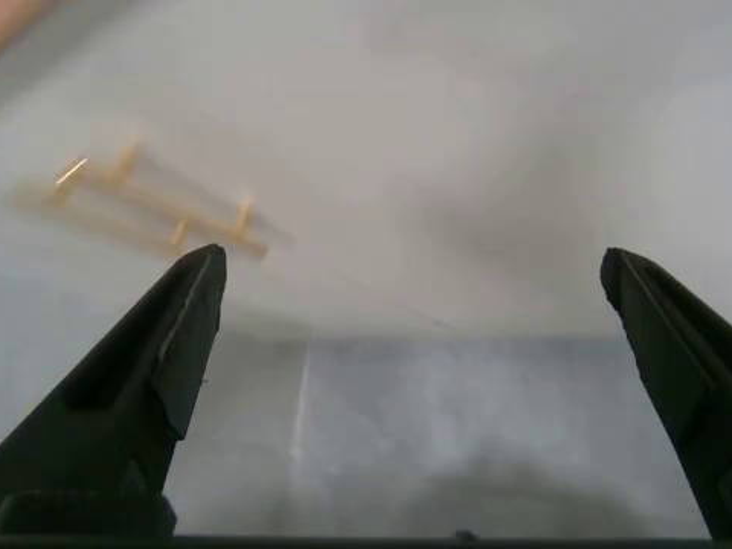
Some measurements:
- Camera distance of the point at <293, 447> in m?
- 1.023 m
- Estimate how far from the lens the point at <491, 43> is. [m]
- 0.205 m
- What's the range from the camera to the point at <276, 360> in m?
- 0.989 m
